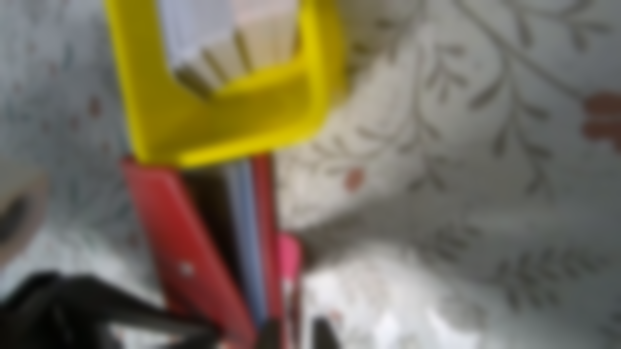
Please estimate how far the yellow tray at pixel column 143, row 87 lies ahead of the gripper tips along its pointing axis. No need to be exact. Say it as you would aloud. seventy millimetres
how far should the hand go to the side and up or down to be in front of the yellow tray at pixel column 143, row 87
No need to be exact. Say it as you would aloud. sixty-five millimetres to the left / fifty-six millimetres up
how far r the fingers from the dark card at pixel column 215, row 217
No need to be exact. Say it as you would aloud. seventy millimetres
